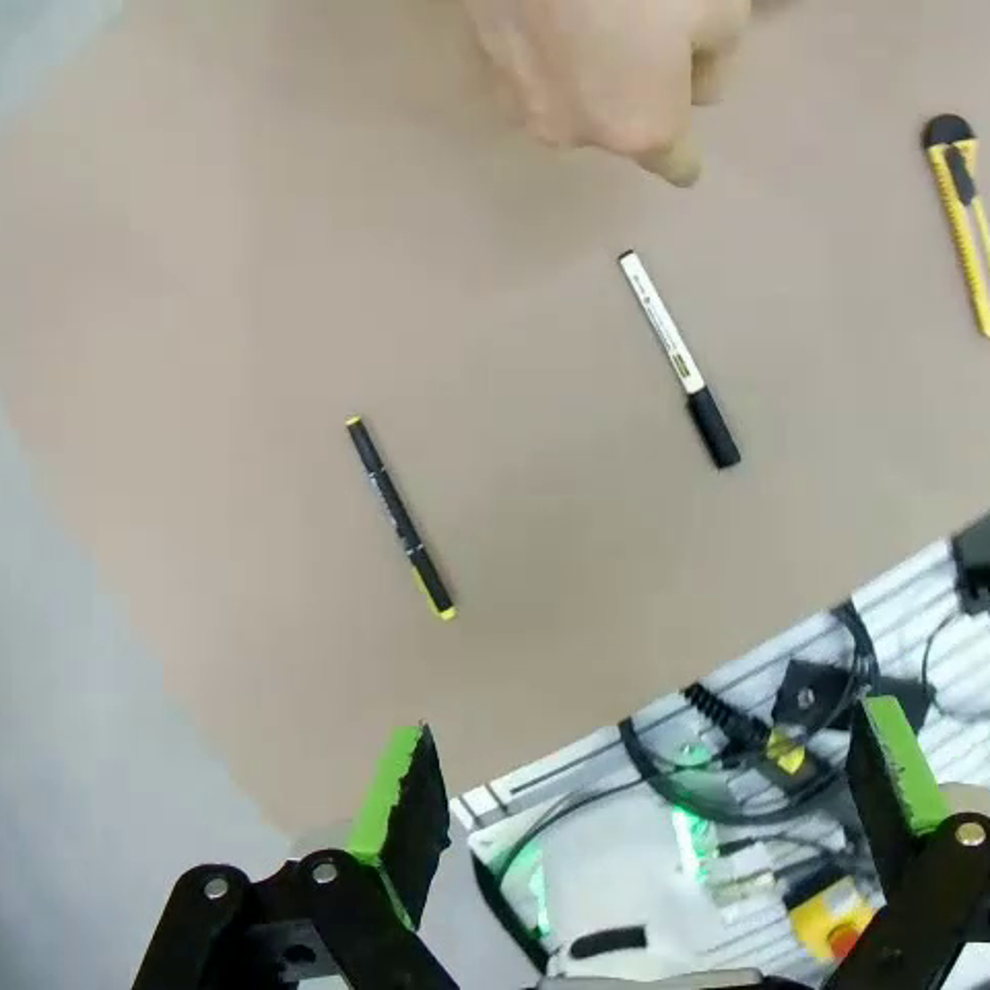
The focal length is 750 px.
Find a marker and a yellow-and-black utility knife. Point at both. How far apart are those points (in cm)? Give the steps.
Marker: at (704, 411), depth ≈ 42.3 cm
Yellow-and-black utility knife: at (947, 139), depth ≈ 38.8 cm
Gap in the image plane ≈ 23.3 cm
Depth gap = 42.3 - 38.8 = 3.5 cm
Straight-line distance = sqrt(gap in the image plane^2 + depth gap^2) = sqrt(23.3^2 + 3.5^2) = 23.6 cm
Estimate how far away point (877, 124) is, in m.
0.394
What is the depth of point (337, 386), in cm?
42.2
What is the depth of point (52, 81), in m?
0.362
